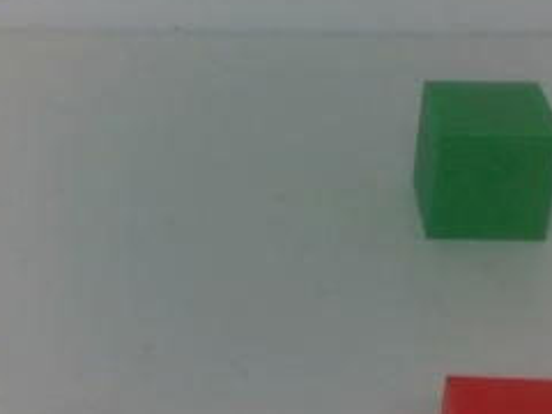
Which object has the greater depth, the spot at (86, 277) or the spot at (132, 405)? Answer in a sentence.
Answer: That would be the spot at (86, 277).
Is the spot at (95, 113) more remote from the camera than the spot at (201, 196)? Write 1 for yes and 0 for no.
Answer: 1
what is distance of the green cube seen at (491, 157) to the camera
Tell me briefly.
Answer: Estimated at 43.5 cm.
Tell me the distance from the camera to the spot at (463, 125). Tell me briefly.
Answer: Close to 43.8 cm.
